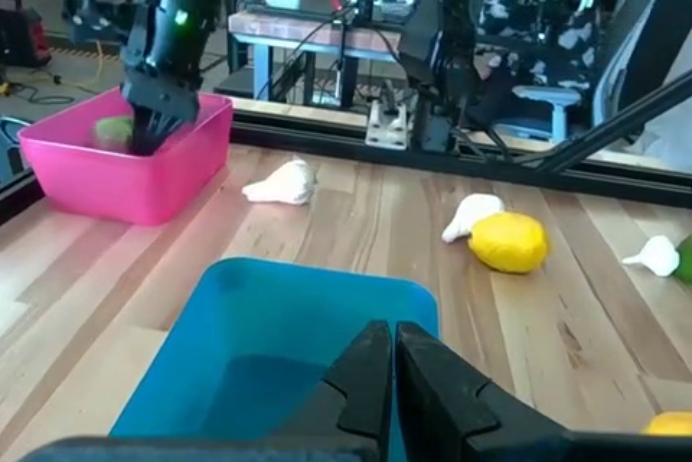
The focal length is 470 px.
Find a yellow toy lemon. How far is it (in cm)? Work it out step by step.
Position in the image: (509, 244)
Opposite edges: (469, 242), (547, 242)
Span in pixels = 547 - 469 = 78 px
Physical span: about 6.3 cm
Distance = focal length * physical span / span in pixels = 470 * 6.3 / 78 = 38.0 cm
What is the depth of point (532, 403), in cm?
28.7
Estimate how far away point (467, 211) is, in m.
0.431
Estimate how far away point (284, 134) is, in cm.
57.2
